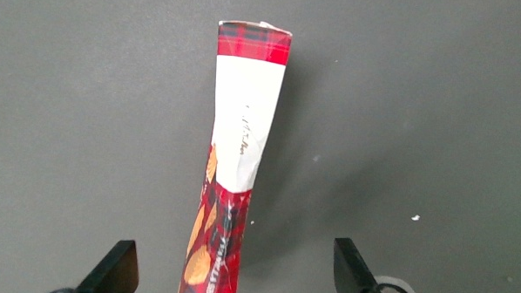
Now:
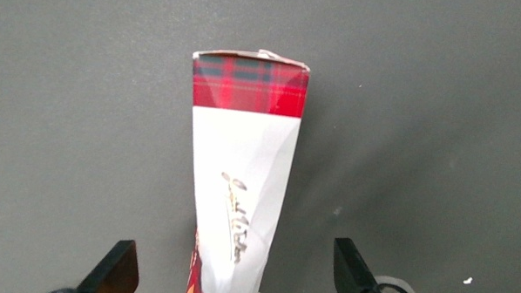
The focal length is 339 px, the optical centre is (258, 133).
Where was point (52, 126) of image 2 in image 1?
[99, 82]
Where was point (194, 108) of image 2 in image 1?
[218, 57]
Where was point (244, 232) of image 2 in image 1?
[246, 135]
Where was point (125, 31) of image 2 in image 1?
[159, 12]
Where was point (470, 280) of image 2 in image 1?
[417, 217]
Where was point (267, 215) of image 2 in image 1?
[262, 126]
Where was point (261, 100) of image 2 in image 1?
[261, 52]
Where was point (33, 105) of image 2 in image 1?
[85, 66]
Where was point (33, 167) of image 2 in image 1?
[82, 115]
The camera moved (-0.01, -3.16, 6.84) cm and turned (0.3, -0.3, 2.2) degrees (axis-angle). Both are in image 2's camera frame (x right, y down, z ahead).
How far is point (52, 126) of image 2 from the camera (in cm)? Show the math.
In image 1: (99, 82)
Lens distortion: small
Corrected for the turn = (99, 82) rotated by (-0.3, 0.3, -2.2) degrees = (99, 90)
Parallax in x = 99 − 52 = 47 px
Pixels from centre = 99 − 258 = -159 px
Depth = (focal length × move right − pixels from centre × move ahead) ÷ parallax = (339 × (-0.01) − (-159) × 6.84) ÷ 47 = (-3.39 − (-1087.56)) ÷ 47 = 1084.17 ÷ 47 = 23.1 cm
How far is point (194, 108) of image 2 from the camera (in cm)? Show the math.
In image 1: (218, 57)
Lens distortion: small
Corrected for the turn = (218, 57) rotated by (-0.3, 0.3, -2.2) degrees = (217, 60)
Parallax in y = 60 − 108 = -48 px
Pixels from centre = 60 − 133 = -73 px
Depth = (focal length × move down − pixels from centre × move ahead) ÷ parallax = (339 × (-3.16) − (-73) × 6.84) ÷ (-48) = (-1071.24 − (-499.32)) ÷ (-48) = -571.92 ÷ (-48) = 11.9 cm
